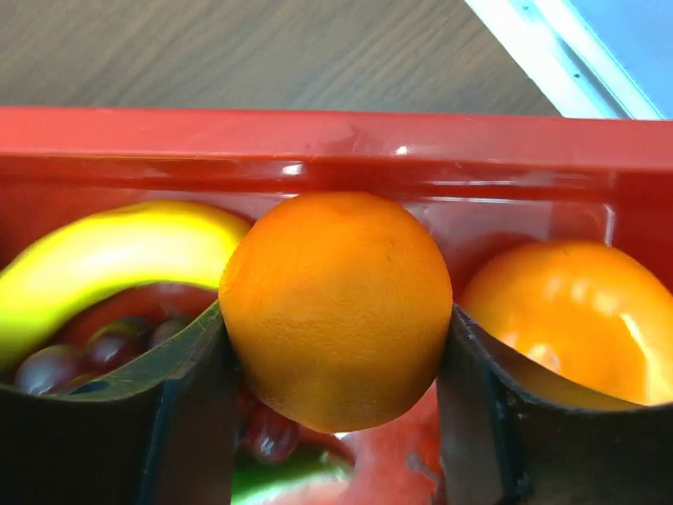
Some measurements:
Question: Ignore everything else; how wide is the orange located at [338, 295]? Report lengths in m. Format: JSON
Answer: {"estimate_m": 0.063}

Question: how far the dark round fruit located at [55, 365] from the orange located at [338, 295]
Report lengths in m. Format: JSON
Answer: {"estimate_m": 0.107}

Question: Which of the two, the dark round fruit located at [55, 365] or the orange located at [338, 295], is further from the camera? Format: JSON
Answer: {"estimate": "dark round fruit"}

